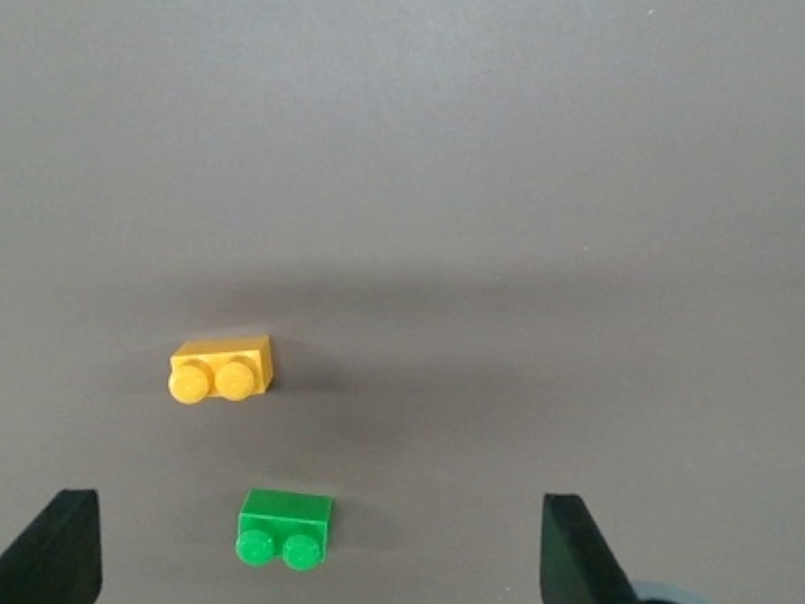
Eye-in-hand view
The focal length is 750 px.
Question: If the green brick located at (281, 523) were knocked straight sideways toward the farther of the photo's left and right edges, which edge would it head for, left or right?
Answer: Right

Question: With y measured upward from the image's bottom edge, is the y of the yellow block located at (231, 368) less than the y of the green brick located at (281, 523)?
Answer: No

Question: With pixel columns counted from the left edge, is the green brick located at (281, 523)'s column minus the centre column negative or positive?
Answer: Negative

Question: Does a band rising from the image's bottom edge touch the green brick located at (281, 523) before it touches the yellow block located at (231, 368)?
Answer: Yes

